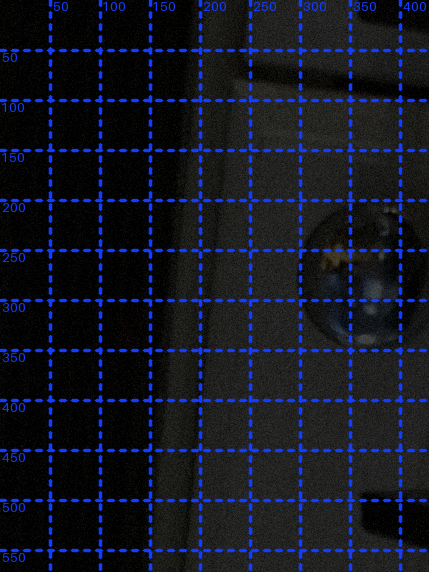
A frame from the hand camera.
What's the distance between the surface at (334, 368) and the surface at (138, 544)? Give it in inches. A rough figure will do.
3 in

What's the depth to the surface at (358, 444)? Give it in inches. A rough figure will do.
8 in

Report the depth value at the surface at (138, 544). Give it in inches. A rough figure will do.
9 in

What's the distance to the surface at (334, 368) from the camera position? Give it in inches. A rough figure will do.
8 in

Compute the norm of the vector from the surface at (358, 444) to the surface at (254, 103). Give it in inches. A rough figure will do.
3 in

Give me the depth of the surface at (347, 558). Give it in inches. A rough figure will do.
8 in

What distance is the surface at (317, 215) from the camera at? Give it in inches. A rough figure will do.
8 in

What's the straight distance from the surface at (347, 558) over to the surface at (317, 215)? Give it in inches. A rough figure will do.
3 in

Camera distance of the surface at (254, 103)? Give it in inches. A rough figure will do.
8 in

